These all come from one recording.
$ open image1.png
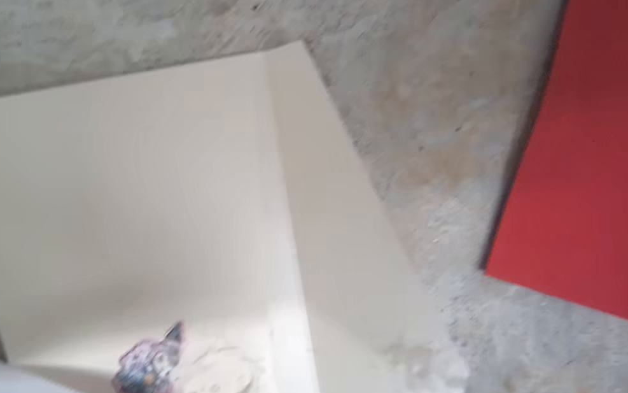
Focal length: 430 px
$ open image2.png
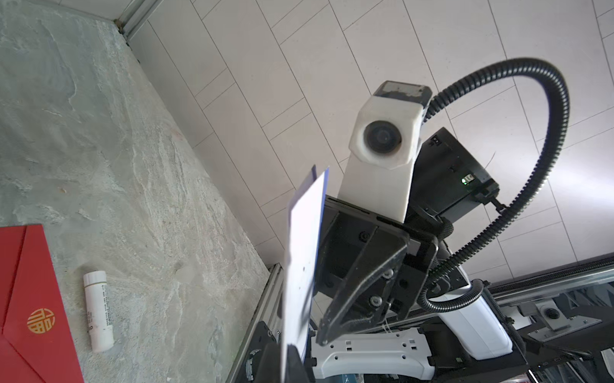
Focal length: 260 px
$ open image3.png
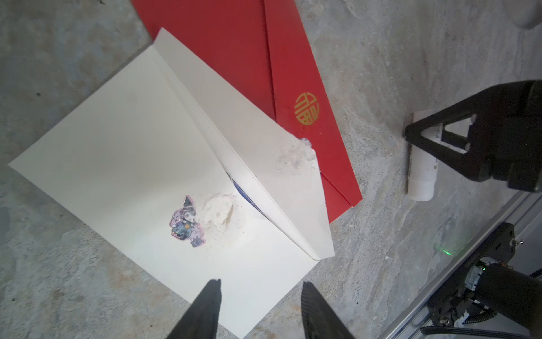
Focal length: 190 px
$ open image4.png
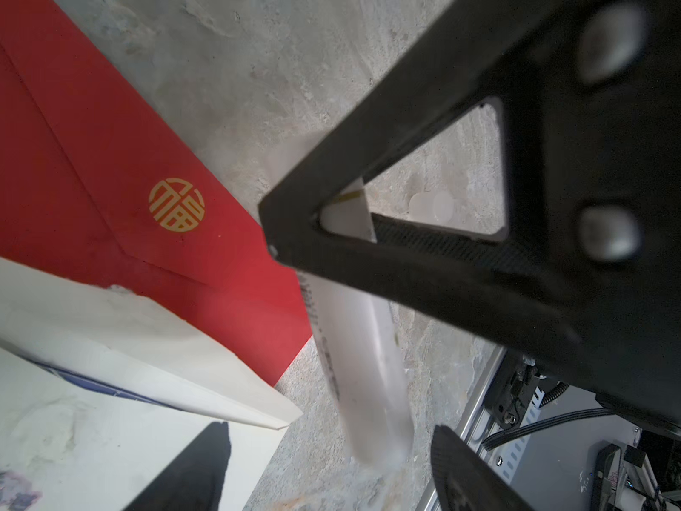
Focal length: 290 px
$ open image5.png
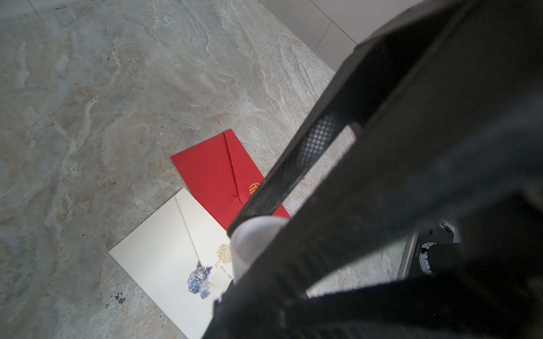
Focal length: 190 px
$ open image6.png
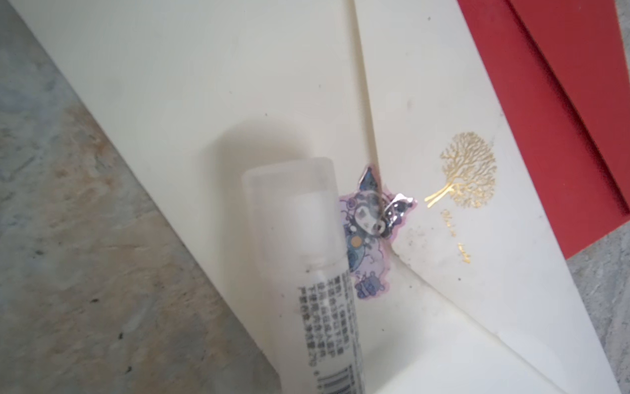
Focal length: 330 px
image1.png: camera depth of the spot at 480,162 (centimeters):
20.5
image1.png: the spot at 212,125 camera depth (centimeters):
15.7
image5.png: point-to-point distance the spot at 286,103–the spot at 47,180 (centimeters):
38.7
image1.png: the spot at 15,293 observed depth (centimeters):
12.9
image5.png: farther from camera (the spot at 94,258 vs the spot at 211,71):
spot at 211,71
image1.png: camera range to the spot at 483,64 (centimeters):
20.5
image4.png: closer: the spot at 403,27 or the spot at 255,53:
spot at 255,53
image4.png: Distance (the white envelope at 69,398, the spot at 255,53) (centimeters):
19.4
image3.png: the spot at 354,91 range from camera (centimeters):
18.6
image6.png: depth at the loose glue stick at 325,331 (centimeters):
8.4
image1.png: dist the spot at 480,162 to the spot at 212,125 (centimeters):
11.8
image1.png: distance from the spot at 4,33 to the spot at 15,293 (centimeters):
8.2
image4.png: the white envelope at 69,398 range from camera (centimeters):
12.5
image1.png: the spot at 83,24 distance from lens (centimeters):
13.9
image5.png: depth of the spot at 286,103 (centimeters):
39.9
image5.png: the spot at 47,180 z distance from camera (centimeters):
23.0
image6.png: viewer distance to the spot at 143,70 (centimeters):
9.9
